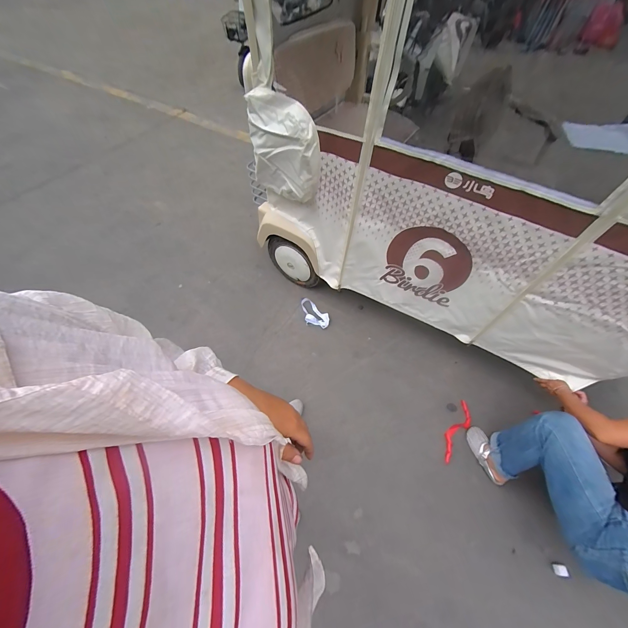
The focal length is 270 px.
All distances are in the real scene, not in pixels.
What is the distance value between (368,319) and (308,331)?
0.380 meters

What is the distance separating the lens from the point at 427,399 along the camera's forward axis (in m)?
1.454

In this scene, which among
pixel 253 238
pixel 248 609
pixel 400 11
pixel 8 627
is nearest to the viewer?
pixel 8 627

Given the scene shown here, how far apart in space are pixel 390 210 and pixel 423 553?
1.406 meters

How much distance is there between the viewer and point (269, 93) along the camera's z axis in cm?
100.8

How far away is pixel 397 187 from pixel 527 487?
138.2 cm

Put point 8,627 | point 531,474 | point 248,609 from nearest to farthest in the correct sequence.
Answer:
point 8,627, point 248,609, point 531,474

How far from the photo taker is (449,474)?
49.57 inches

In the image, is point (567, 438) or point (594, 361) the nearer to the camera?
point (567, 438)

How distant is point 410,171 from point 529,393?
1142 mm

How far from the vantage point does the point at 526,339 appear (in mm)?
1164

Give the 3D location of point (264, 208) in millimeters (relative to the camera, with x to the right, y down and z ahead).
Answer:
(-274, -586, 1528)

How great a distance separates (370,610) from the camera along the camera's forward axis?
3.417 ft

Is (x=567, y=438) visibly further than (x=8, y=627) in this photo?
Yes

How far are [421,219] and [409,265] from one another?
0.753ft

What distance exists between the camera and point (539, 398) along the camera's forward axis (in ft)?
4.076

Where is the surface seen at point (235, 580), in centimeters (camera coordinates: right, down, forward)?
(-5.7, 19.4, 20.0)

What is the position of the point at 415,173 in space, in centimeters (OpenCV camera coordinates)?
(35.0, -48.3, 94.3)

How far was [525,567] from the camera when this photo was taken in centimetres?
107.4

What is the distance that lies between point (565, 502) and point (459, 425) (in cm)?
45.9

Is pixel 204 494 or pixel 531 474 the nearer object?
pixel 204 494

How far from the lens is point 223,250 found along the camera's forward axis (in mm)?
2102

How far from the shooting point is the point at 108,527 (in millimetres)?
158
